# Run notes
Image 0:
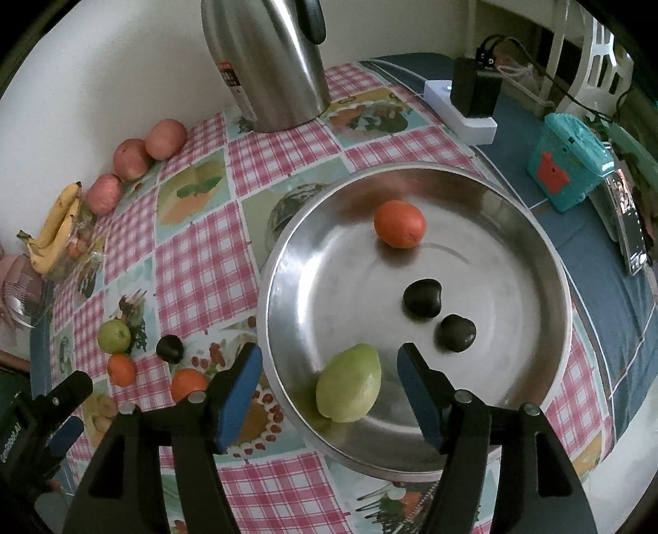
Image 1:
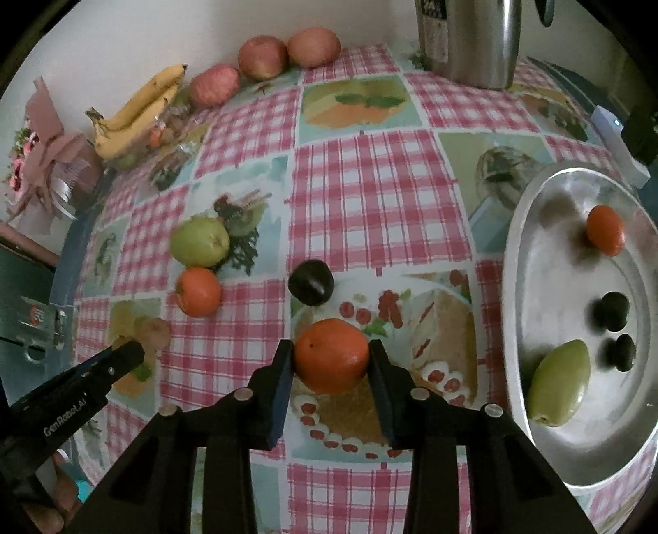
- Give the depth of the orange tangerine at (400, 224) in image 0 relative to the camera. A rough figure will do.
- 0.17 metres
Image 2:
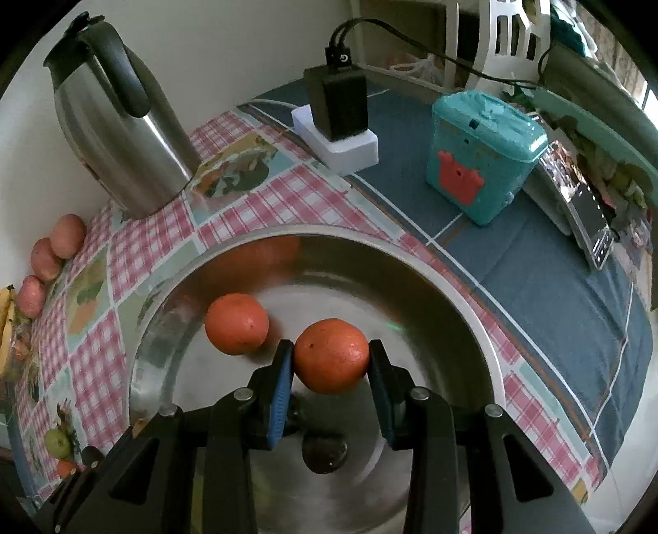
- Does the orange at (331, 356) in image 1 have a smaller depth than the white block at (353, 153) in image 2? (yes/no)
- Yes
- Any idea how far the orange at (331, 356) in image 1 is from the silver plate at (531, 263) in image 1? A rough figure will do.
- 0.14 metres
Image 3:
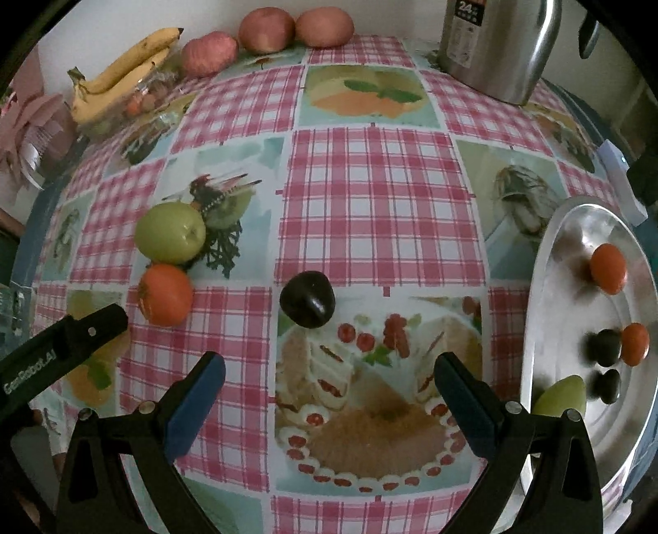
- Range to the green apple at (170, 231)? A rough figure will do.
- 0.12 metres
